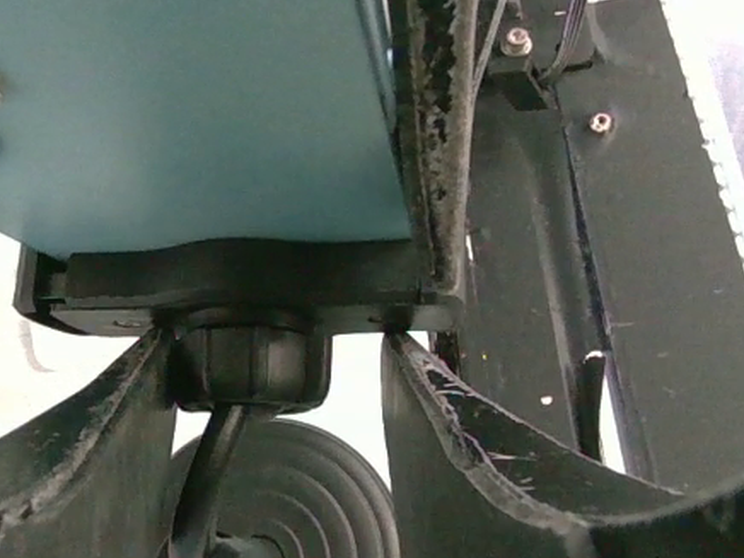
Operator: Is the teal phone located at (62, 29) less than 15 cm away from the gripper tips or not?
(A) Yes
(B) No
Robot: A
